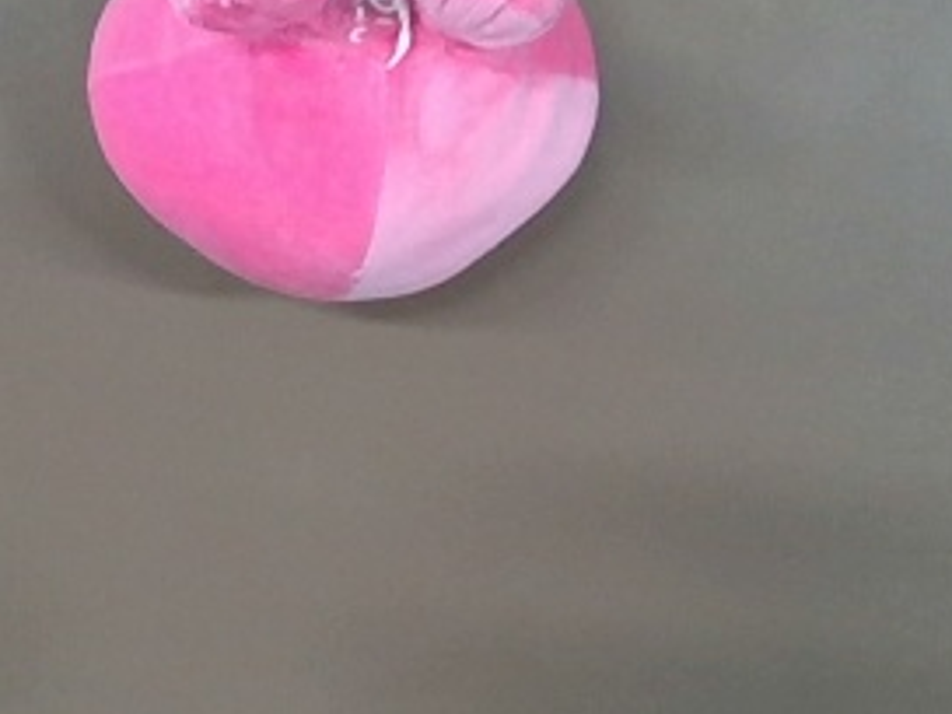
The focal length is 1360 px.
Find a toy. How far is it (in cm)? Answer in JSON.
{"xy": [348, 75], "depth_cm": 42.4}
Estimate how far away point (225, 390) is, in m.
0.599
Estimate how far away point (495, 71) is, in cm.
43.0
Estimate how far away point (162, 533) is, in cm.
61.3
